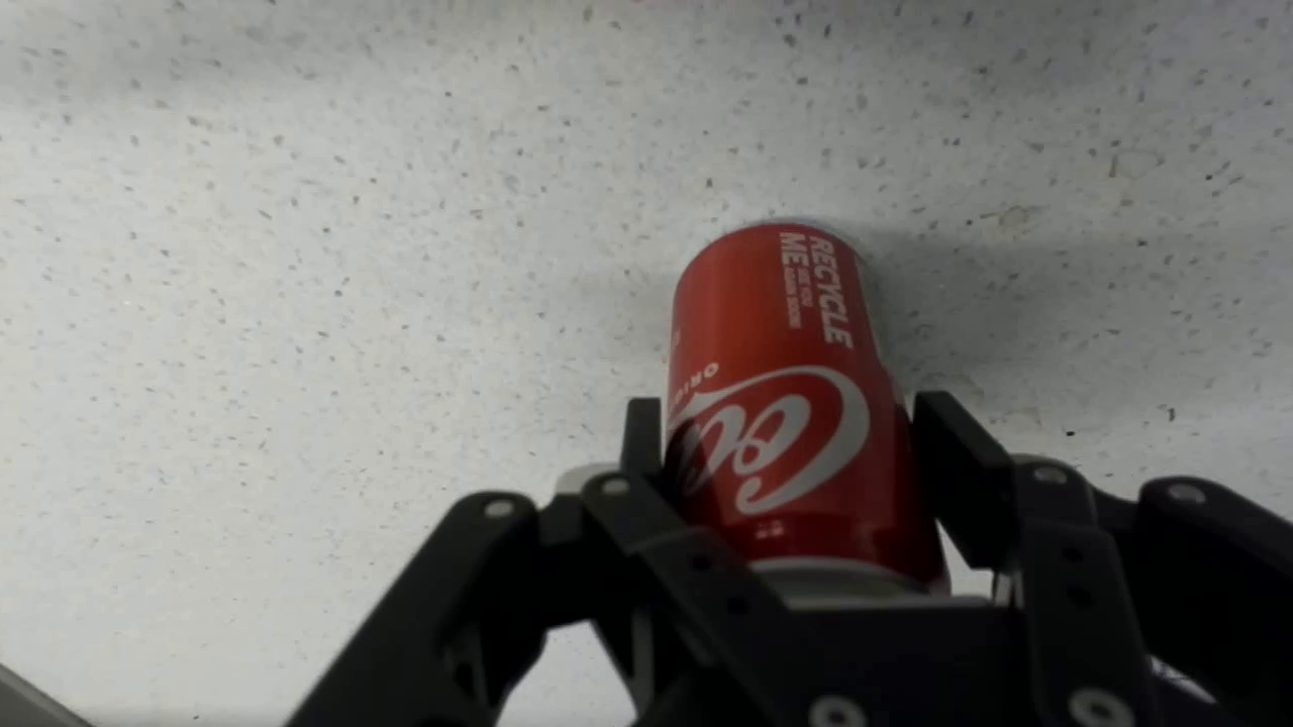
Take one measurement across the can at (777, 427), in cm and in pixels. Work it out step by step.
Actual size ≈ 4.9 cm
Endpoints: (677, 455), (898, 395)
Size in pixels = √((898 − 677)² + (455 − 395)²) = 229 px
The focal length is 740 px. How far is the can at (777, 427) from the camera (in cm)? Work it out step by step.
Depth = focal length × actual size / size in pixels = 740 × 4.9 / 229 = 15.8 cm
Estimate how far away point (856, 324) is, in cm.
16.9
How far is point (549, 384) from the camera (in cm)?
24.8
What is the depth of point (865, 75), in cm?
17.2
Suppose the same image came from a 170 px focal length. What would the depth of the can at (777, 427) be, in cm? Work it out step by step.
Depth = focal length × actual size / size in pixels = 170 × 4.9 / 229 = 3.6 cm
